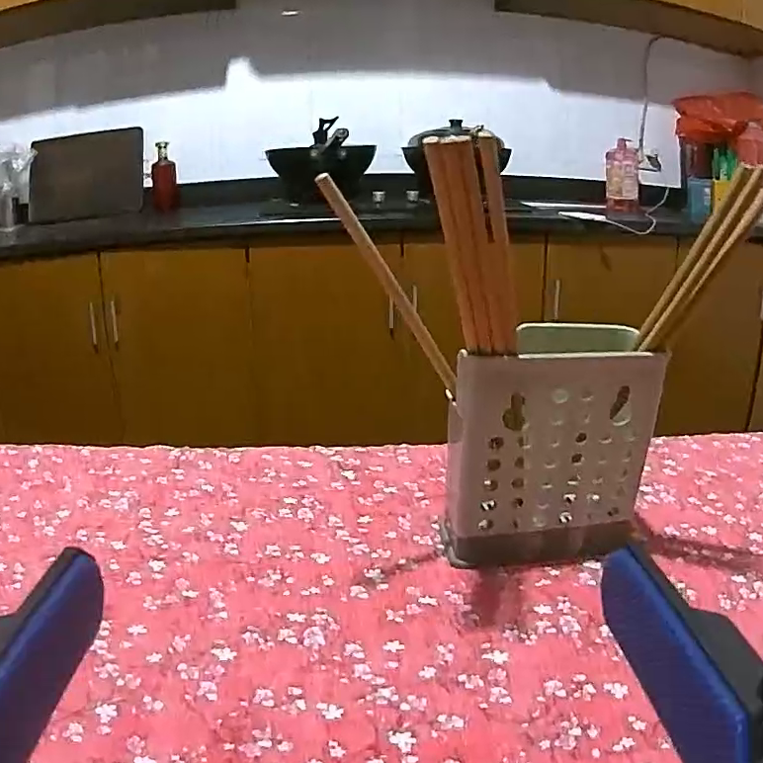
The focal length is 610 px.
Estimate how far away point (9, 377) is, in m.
1.492
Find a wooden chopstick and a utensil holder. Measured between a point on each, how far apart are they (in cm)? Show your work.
Wooden chopstick: at (326, 185), depth ≈ 29.4 cm
Utensil holder: at (551, 430), depth ≈ 34.6 cm
Gap across the image ≈ 18.2 cm
Depth gap = 34.6 - 29.4 = 5.2 cm
Straight-line distance = √(gap across the image² + depth gap²) = √(18.2² + 5.2²) = 18.9 cm
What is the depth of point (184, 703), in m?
0.265
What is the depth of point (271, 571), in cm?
37.7
